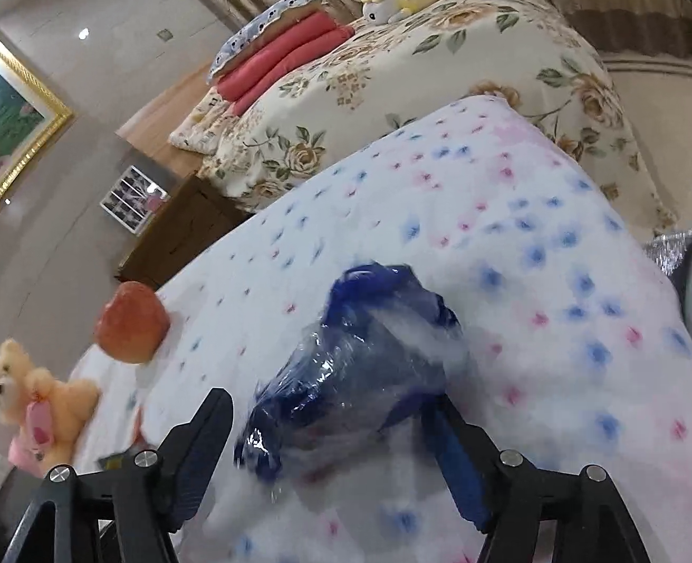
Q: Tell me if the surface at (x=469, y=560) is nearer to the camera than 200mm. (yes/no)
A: Yes
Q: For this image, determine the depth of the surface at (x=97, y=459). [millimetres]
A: 241
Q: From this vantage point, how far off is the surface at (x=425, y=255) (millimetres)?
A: 163
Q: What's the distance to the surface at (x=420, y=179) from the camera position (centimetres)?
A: 20.8
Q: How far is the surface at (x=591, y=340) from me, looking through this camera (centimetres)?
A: 9.0
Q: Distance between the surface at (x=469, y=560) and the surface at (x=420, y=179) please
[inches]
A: 8.2
